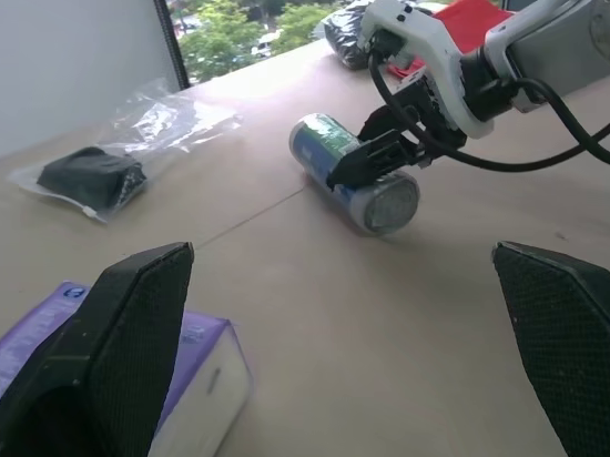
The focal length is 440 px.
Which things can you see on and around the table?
Can, robot arm, clear plastic bag with something dark inside, purple and white package, dark plastic bag, red item, gripper fingers
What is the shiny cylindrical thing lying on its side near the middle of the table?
A drink can
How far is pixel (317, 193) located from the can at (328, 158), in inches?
Best guess: 1.8 in.
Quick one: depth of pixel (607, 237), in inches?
Somewhere near 11.9 in.
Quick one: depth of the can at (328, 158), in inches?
I'd say 14.9 in.
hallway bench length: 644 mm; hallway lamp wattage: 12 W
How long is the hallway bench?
644 mm
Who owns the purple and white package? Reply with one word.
Unknown
